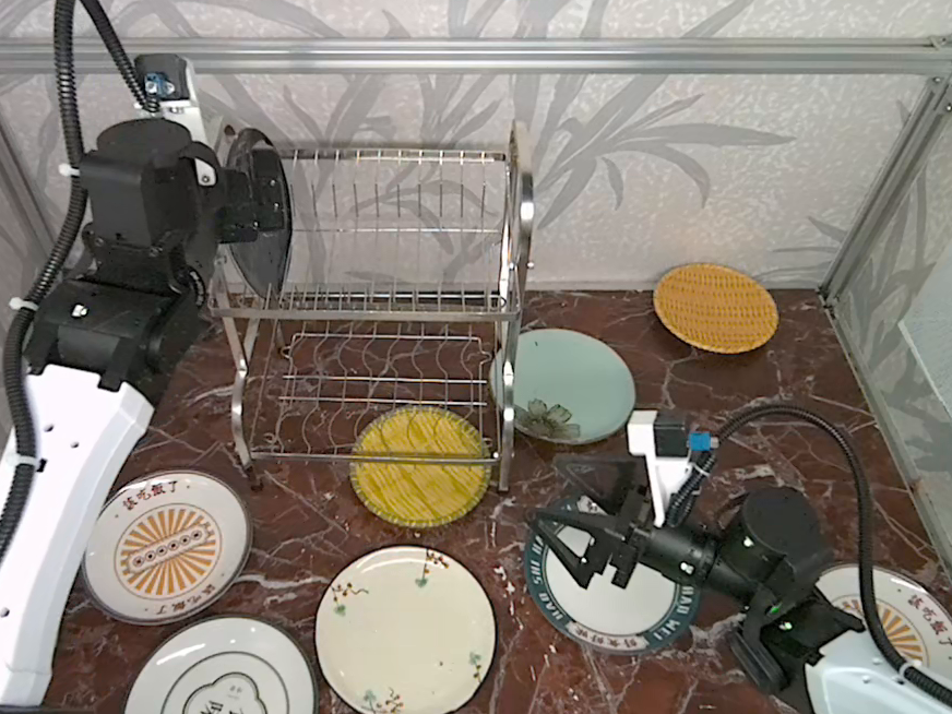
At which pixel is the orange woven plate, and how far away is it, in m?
(704, 305), 1.231 m
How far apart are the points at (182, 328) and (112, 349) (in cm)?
5.1
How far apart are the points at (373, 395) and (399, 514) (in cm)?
20.6
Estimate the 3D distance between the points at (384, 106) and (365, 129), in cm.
4.3
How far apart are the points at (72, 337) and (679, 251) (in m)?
1.00
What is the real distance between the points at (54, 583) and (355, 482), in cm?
57.2
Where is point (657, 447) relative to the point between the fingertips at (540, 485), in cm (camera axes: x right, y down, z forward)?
8.5, -4.3, -7.4
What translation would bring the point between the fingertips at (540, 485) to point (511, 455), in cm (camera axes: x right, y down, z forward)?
-0.1, -0.1, 22.4
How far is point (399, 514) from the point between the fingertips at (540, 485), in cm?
28.9
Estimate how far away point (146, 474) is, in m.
1.02
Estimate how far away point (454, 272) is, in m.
1.28
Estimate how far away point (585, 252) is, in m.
1.25
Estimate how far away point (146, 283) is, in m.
0.52
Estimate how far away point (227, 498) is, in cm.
99.8
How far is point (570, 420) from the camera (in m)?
1.09
